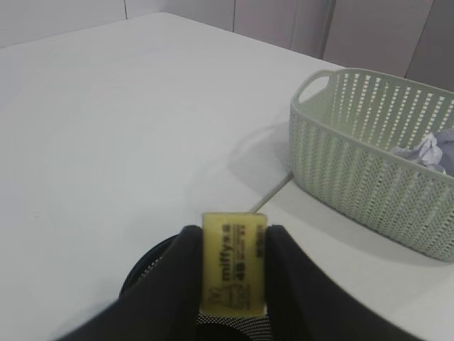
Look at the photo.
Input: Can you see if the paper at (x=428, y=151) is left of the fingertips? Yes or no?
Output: No.
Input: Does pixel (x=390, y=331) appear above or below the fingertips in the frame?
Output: Below.
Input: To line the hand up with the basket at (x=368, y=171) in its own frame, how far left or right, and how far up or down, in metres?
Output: Right: 0.115 metres, then down: 0.043 metres.
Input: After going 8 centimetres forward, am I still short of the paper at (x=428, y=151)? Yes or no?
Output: Yes.
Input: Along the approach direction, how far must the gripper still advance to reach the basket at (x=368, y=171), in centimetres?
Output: 17.1 centimetres.
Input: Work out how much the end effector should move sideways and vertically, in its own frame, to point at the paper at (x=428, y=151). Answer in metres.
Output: Right: 0.174 metres, then down: 0.032 metres.
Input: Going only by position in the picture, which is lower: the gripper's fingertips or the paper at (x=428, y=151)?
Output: The gripper's fingertips.
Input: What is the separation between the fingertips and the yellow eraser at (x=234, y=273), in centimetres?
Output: 1.2 centimetres.
